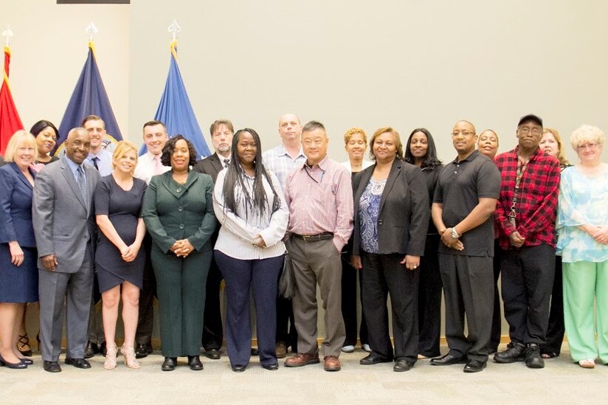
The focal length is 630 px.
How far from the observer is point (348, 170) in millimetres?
4056

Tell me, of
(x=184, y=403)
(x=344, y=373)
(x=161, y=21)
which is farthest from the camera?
(x=161, y=21)

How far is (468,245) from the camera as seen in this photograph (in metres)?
3.85

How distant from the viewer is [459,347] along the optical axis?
13.1 ft

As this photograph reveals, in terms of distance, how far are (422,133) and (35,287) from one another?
2.70 m

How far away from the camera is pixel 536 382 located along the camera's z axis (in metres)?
3.45

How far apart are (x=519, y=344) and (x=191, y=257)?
7.18ft

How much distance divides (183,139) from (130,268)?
34.6 inches

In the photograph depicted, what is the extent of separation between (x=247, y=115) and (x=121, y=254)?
1702 mm

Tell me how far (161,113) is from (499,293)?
2.99 m

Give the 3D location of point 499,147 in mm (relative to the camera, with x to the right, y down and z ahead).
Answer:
(1610, -456, 5124)

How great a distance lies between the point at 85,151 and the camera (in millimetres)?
3955

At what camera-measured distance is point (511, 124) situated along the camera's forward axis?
203 inches

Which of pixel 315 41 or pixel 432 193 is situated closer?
pixel 432 193

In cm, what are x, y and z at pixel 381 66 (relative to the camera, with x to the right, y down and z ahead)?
(64, -113, 515)

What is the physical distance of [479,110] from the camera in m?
5.14

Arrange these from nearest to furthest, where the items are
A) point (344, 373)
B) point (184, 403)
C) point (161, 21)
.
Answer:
point (184, 403)
point (344, 373)
point (161, 21)

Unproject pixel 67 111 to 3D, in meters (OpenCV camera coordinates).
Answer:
(-1.87, -0.72, 5.00)

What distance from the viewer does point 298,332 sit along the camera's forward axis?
3959mm

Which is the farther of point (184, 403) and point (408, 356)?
point (408, 356)

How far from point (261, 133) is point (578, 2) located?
2.86 m

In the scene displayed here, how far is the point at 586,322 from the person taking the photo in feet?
13.0
